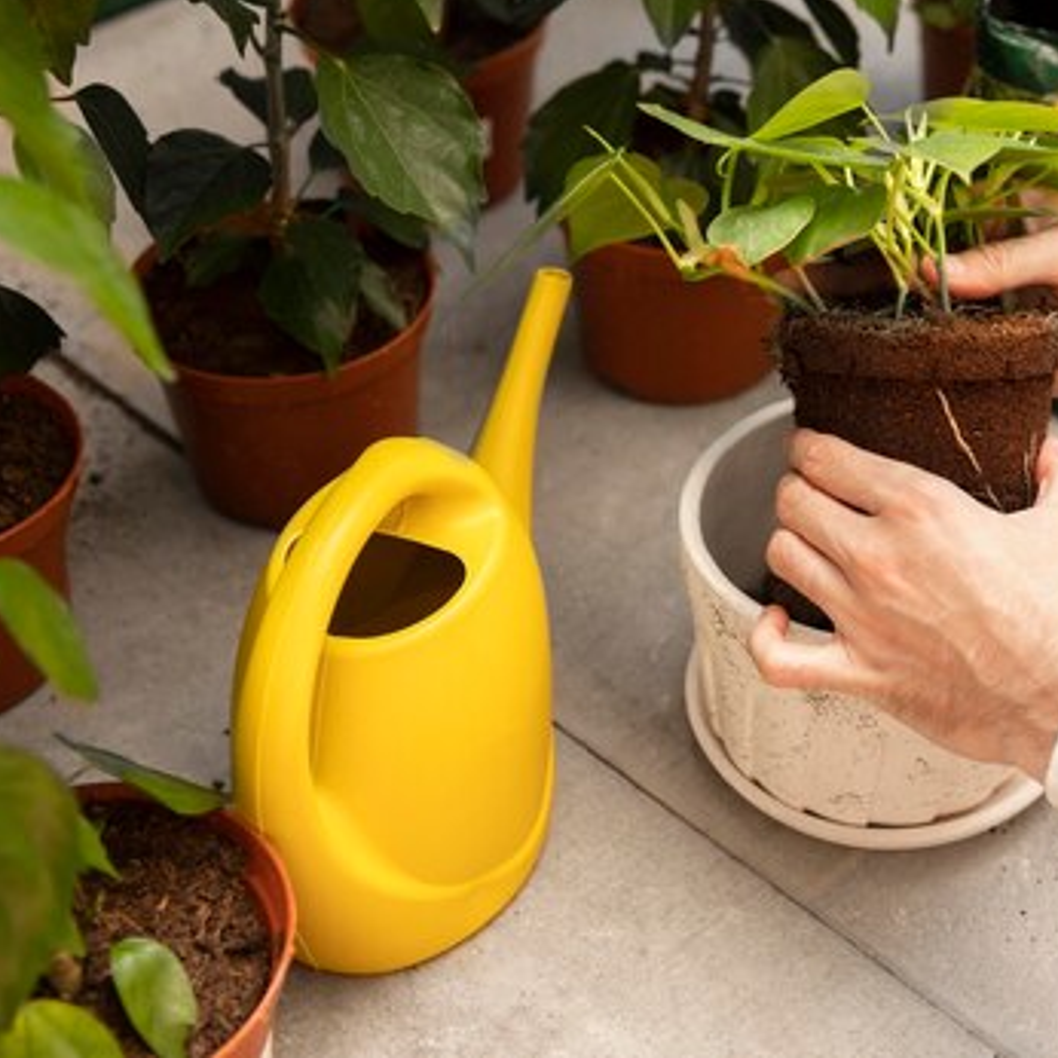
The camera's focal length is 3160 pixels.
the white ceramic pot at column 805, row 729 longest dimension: 0.18 m.
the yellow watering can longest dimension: 0.28 m.
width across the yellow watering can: 0.12 m.
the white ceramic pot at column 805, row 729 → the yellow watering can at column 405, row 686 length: 0.17 m.
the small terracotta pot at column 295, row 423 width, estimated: 0.13 m.
